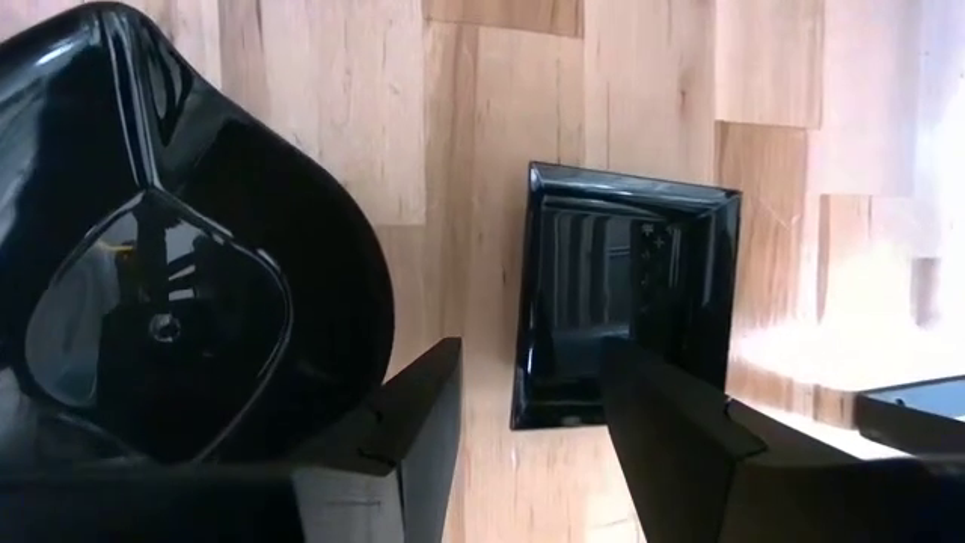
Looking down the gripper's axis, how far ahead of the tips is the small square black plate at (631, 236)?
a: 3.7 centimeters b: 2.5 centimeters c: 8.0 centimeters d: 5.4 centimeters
b: 2.5 centimeters
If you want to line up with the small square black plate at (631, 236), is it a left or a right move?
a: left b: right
b: right
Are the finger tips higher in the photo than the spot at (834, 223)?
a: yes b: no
b: no
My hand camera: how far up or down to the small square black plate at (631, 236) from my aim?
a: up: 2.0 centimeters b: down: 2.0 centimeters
a: up: 2.0 centimeters
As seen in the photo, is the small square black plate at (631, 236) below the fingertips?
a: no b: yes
a: no
